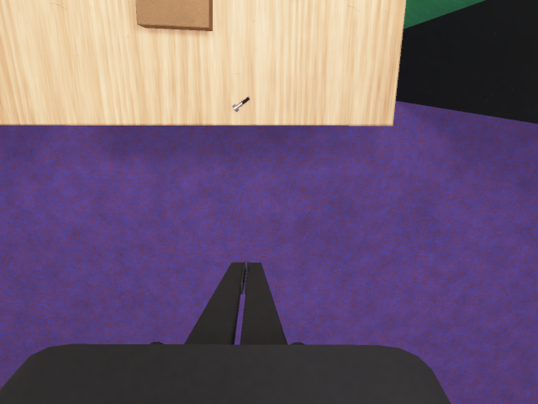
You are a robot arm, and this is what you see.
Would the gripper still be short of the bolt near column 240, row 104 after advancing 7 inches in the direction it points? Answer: Yep.
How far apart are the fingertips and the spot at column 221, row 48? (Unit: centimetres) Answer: 32.8 centimetres.
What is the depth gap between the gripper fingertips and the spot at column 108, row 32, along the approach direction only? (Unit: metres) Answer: 0.304 metres.
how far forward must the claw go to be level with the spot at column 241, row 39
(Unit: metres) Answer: 0.307 metres.
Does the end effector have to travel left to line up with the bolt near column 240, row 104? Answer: Yep.
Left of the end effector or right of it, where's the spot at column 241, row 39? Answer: Left.
